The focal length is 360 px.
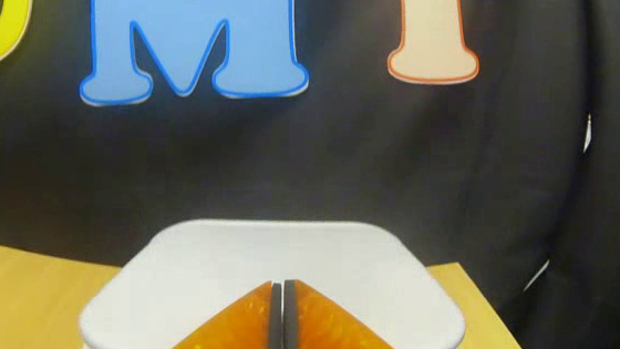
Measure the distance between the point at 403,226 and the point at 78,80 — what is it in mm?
600

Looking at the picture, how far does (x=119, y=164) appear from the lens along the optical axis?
1.602 ft

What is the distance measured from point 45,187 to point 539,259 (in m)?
1.004

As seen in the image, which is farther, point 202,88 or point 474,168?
point 474,168

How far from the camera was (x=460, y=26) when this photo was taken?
1.543ft

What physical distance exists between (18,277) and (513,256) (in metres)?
0.992

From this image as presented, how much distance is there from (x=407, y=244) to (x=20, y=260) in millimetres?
768

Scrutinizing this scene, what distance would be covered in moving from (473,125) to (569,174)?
27.7cm

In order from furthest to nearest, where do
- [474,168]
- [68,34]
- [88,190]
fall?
[474,168] > [88,190] > [68,34]

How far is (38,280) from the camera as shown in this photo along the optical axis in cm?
47.6

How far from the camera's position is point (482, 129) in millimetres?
544

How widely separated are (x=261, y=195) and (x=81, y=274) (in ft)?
1.269

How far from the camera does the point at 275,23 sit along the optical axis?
17.23 inches

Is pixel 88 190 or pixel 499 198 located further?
pixel 499 198

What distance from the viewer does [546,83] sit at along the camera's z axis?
51.2 centimetres

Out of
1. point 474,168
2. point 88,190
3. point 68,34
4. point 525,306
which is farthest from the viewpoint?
point 525,306

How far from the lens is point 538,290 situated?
2.100 feet

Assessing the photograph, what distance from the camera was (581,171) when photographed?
551mm

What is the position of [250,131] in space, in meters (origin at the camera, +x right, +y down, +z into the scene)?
(-0.085, -0.070, 0.499)

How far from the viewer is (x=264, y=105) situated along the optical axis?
0.486m

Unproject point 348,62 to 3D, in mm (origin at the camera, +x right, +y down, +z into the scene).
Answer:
(57, -179, 477)

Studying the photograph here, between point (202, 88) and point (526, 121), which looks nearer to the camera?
point (202, 88)

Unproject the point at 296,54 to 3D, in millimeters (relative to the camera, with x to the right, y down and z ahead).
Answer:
(-17, -187, 461)
